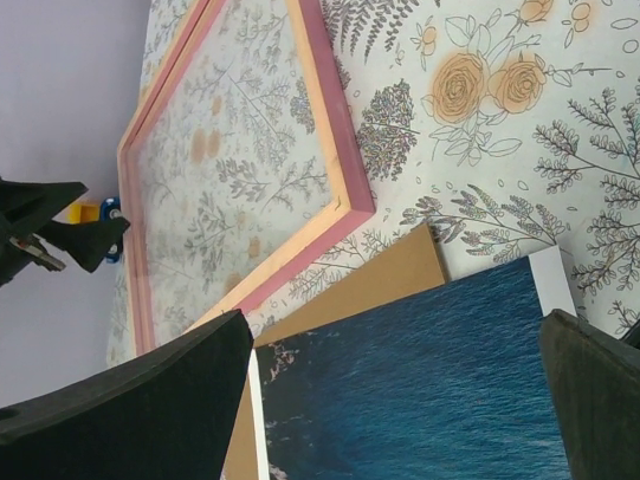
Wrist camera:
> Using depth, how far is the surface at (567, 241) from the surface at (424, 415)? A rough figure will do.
I'd say 124 millimetres.
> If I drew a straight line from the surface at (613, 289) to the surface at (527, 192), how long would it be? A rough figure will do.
They're about 63 millimetres apart.
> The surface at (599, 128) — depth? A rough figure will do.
Its depth is about 209 millimetres.
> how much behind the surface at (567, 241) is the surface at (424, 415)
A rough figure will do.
The surface at (424, 415) is 56 millimetres farther back.
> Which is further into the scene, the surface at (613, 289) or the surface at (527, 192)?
It would be the surface at (527, 192).
